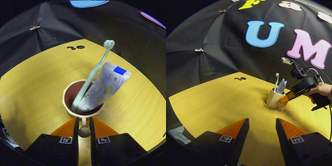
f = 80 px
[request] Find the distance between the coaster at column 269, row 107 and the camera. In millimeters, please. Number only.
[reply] 378
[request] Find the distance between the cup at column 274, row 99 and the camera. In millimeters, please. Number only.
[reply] 351
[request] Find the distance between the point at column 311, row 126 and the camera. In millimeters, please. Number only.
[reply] 243
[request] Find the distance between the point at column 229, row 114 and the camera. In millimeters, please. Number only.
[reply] 296
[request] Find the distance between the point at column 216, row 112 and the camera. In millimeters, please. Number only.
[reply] 287
